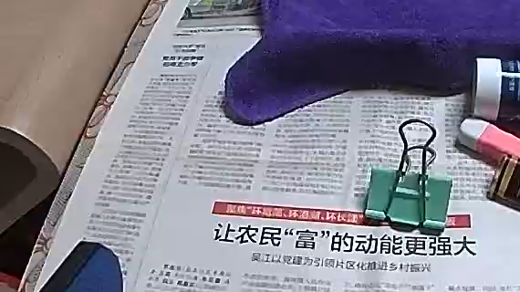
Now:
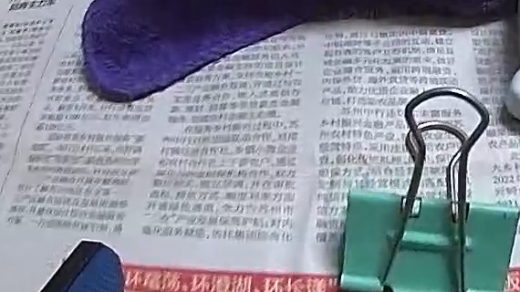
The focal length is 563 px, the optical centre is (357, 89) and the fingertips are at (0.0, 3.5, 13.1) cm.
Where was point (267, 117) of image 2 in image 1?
[330, 137]
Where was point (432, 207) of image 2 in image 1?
[410, 176]
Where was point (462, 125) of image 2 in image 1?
[424, 137]
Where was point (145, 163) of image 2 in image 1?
[262, 157]
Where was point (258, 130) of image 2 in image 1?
[325, 143]
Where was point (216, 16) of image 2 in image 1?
[302, 83]
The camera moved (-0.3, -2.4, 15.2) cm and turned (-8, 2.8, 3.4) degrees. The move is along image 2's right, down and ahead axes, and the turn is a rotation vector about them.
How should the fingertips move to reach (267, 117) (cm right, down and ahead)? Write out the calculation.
Same point in image 1: (330, 137)
Lens distortion: small
With the camera's turn undone = (330, 137) rotated by (8, -2.8, -3.4) degrees = (303, 61)
Shift in y = 61 - 117 = -56 px
Pixels from centre = 61 - 89 = -28 px
Depth = (focal length * move down - pixels from centre * move ahead) / shift = (563 * (-2.4) - (-28) * 15.2) / (-56) = (-1351.2 - (-425.6)) / (-56) = -925.6 / (-56) = 16.5 cm
Right of the camera = (x - centre x) * depth / focal length = (267 - 357) * 16.5 / 563 = -2.6 cm
Down from the camera = (y - centre y) * depth / focal length = (117 - 89) * 16.5 / 563 = 0.8 cm
Offset = (right, down, depth) - fingertips = (-2.6, 0.8, 16.5) - (0.0, 3.5, 13.1) = (-2.6, -2.7, 3.4) cm
Between the fingers? no
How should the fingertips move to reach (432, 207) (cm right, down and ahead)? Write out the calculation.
Same point in image 1: (410, 176)
Lens distortion: small
With the camera's turn undone = (410, 176) rotated by (8, -2.8, -3.4) degrees = (385, 94)
Shift in y = 94 - 207 = -113 px
Pixels from centre = 94 - 89 = 5 px
Depth = (focal length * move down - pixels from centre * move ahead) / shift = (563 * (-2.4) - 5 * 15.2) / (-113) = (-1351.2 - 76) / (-113) = -1427.2 / (-113) = 12.6 cm
Right of the camera = (x - centre x) * depth / focal length = (432 - 357) * 12.6 / 563 = 1.7 cm
Down from the camera = (y - centre y) * depth / focal length = (207 - 89) * 12.6 / 563 = 2.6 cm
Offset = (right, down, depth) - fingertips = (1.7, 2.6, 12.6) - (0.0, 3.5, 13.1) = (1.7, -0.9, -0.5) cm
Between the fingers? yes
